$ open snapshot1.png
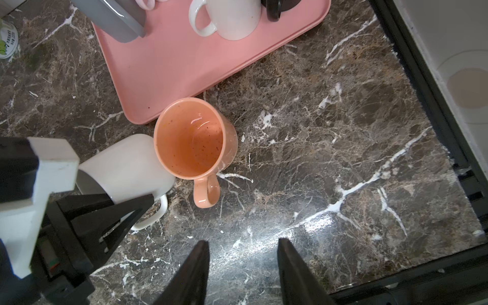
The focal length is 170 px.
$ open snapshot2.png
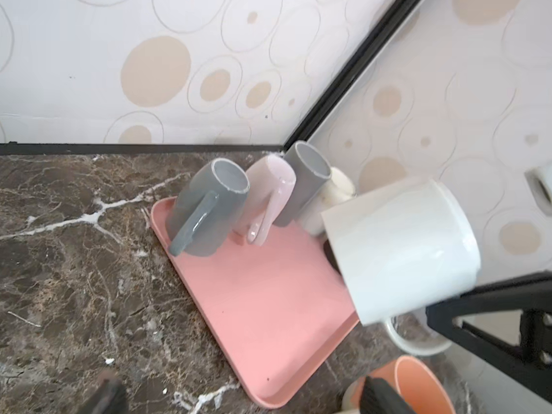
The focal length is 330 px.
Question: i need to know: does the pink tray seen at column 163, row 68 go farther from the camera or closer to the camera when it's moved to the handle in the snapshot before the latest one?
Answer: closer

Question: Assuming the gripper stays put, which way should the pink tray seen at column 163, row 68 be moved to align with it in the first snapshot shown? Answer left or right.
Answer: right

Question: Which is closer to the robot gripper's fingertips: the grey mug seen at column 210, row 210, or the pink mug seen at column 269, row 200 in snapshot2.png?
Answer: the grey mug

